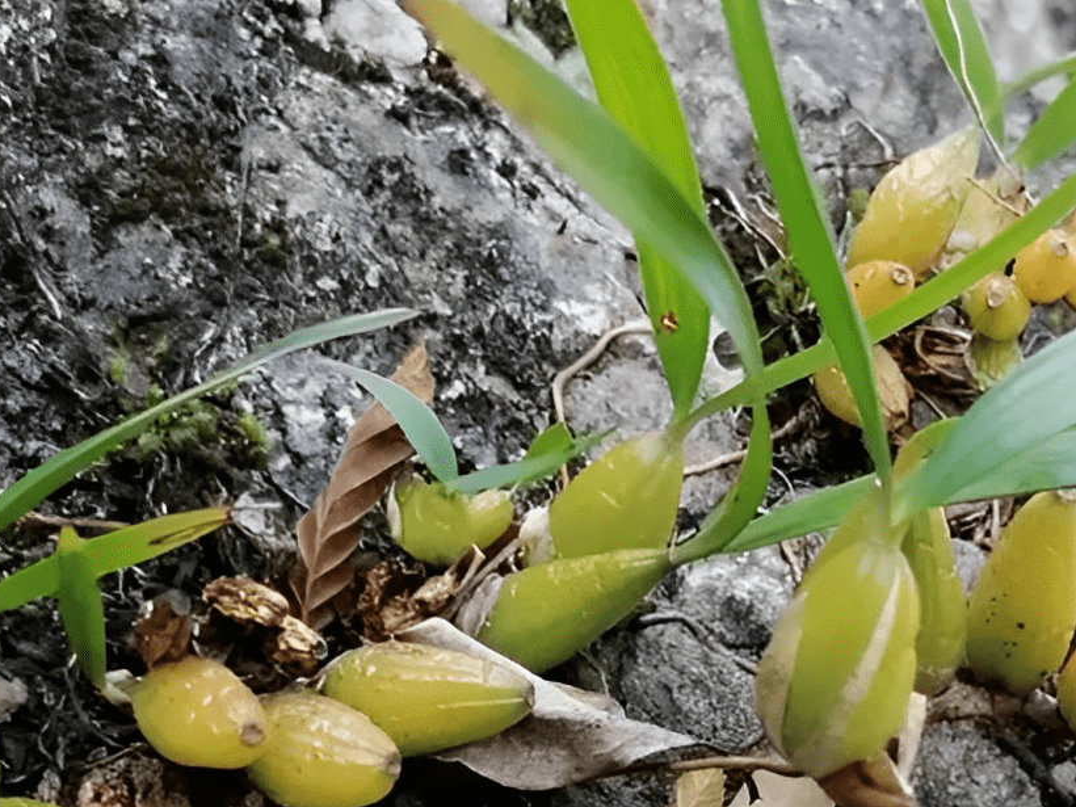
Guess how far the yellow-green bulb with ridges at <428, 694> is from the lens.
9.3 in
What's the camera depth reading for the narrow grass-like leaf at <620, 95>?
8.6 in
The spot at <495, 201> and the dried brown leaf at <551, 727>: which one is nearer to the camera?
The dried brown leaf at <551, 727>
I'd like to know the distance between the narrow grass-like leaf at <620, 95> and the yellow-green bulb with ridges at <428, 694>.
4.0 in
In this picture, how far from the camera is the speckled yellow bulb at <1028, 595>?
9.8 in
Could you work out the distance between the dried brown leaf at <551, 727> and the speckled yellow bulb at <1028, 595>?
3.4 in
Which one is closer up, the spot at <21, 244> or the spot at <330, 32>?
The spot at <21, 244>
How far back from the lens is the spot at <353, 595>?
10.4 in
